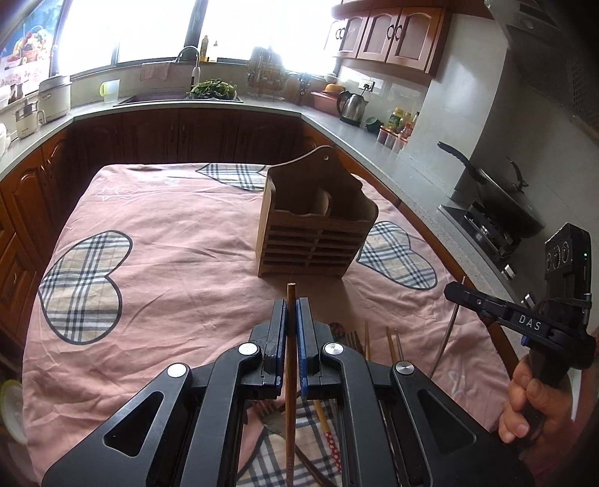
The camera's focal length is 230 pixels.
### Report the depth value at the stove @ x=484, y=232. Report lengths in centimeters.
54.9 cm, roughly.

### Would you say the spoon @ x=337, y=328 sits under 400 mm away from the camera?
Yes.

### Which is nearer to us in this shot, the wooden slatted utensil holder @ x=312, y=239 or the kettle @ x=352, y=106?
The nearer one is the wooden slatted utensil holder.

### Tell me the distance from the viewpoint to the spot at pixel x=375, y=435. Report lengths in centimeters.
Roughly 3.8 cm.

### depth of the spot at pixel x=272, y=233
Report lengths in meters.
Its depth is about 0.288 m.

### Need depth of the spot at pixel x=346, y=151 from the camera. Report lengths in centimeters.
87.5 cm or so.

